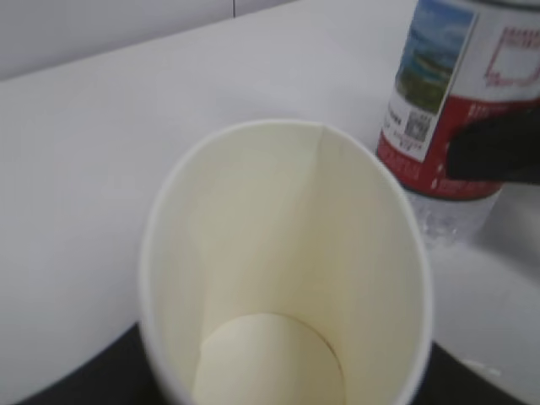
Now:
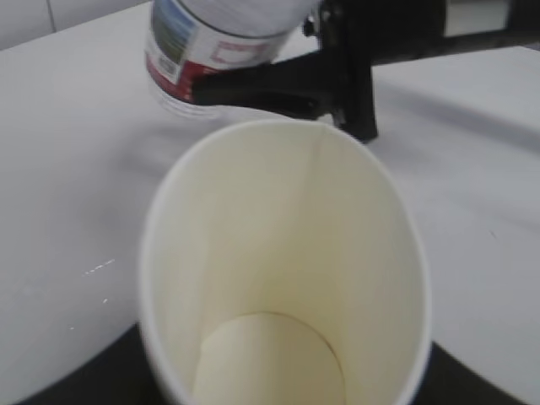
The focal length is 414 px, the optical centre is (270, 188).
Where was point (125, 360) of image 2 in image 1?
on the gripper
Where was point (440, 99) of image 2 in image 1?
out of view
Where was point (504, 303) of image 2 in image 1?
out of view
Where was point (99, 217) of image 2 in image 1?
hidden
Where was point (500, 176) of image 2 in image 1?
out of view
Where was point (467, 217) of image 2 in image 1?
out of view
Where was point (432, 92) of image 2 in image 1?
out of view
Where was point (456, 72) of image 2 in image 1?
out of view
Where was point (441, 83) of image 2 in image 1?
out of view
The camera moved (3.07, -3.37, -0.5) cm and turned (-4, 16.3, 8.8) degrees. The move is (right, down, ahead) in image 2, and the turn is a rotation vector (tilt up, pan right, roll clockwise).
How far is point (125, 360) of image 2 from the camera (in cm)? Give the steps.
In image 1: it moves with the camera, so can't triangulate
Estimated depth: about 7.7 cm
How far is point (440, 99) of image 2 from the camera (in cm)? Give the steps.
In image 1: out of view, so can't triangulate
Estimated depth: about 42.2 cm
